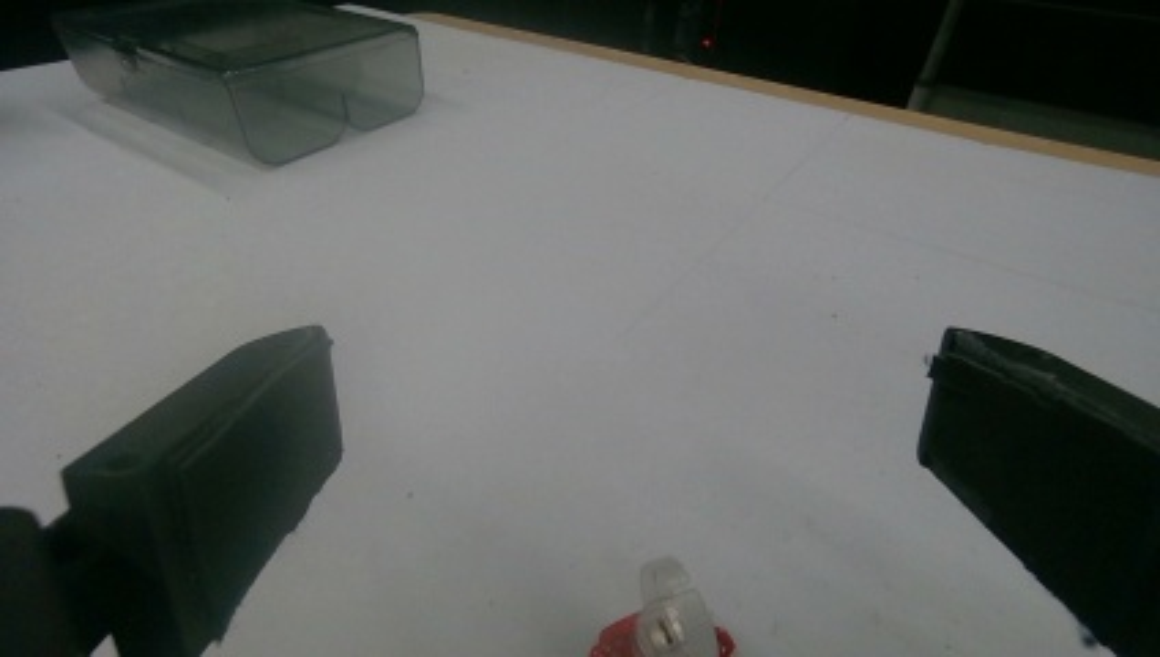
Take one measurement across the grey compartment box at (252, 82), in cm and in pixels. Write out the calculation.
Actual size ≈ 21.1 cm
Endpoints: (86, 82), (422, 82)
Size in pixels = 422 − 86 = 336 px
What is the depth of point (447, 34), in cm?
52.3
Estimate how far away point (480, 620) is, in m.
0.129
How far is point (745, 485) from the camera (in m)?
0.159
